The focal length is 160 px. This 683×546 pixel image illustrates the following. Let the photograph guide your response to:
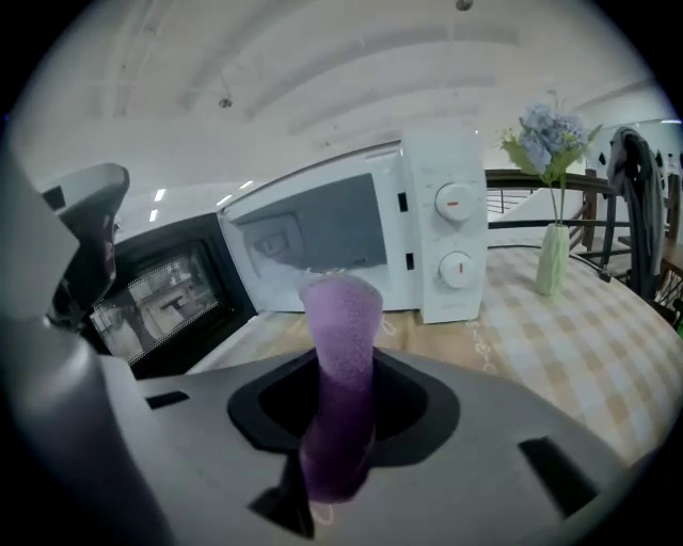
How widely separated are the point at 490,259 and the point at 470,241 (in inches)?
12.63

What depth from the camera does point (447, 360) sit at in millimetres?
152

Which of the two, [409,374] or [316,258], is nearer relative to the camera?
[409,374]

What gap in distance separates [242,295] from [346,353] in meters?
0.298

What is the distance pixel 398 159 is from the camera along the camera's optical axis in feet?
0.532

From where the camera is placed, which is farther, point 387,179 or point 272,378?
point 387,179

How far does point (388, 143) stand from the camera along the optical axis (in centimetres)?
15.8

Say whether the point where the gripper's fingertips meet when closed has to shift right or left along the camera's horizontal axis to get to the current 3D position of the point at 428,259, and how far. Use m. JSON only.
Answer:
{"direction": "right", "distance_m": 0.104}

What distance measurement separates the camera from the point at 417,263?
0.634 ft

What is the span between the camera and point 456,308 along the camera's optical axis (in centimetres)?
18.2

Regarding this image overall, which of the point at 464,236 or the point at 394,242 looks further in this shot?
the point at 394,242

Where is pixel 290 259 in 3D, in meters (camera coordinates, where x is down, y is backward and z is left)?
(-0.023, -0.471, 0.159)

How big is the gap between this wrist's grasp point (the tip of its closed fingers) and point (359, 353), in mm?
24

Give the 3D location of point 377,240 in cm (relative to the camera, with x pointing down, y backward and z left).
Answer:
(-7.0, -40.8, -8.8)

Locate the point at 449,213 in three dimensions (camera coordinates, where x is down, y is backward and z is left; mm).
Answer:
(-51, -132, -101)

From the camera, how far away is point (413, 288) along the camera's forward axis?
219mm

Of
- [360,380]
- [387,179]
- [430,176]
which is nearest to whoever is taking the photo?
[360,380]

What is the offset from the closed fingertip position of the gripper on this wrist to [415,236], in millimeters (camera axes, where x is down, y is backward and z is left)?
(-91, -76, -95)

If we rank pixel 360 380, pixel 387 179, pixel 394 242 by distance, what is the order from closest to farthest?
pixel 360 380
pixel 387 179
pixel 394 242

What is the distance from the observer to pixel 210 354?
223mm

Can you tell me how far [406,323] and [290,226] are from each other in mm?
419

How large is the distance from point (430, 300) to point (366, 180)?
0.582 ft

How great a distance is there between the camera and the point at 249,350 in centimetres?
23.9

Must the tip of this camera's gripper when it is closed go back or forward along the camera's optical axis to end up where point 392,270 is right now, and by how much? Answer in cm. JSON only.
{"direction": "forward", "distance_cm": 11.4}

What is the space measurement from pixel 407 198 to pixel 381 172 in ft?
0.147

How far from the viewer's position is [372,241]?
41.3 centimetres

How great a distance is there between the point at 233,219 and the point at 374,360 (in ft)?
1.075
